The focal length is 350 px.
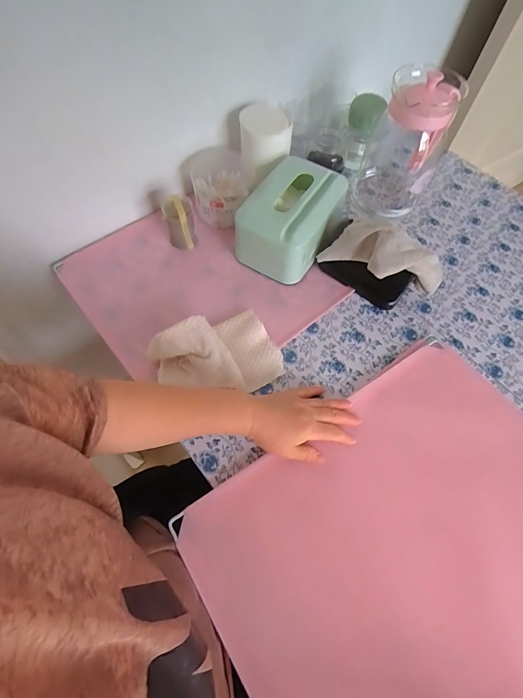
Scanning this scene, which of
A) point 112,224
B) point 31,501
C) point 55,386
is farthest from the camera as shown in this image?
point 112,224

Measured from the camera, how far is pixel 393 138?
749 mm

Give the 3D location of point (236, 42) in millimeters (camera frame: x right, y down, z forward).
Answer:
(-33, -403, 453)

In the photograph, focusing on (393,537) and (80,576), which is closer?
(80,576)

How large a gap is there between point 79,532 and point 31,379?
0.129 meters

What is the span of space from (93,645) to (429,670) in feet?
1.261

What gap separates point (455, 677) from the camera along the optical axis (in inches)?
14.50

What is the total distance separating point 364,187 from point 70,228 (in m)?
0.512

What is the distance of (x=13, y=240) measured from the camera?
0.435 metres

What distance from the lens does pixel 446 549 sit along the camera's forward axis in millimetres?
446

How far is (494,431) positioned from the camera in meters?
0.466

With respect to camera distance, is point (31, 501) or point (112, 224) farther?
point (112, 224)

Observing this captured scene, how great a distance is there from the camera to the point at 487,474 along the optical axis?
459 mm

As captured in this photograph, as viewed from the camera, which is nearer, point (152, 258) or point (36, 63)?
point (36, 63)

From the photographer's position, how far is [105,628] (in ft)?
0.620

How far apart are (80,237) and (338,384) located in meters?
0.439

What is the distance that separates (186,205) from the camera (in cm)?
52.6

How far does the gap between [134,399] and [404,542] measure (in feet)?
1.301

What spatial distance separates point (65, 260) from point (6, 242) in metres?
0.126

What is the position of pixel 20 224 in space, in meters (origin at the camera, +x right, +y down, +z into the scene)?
(-0.286, -0.148, 0.409)

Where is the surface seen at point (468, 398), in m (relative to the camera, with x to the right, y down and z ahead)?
(0.288, 0.069, 0.481)

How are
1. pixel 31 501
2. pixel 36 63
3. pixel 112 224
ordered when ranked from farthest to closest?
pixel 112 224
pixel 31 501
pixel 36 63

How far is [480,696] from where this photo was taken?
351 millimetres
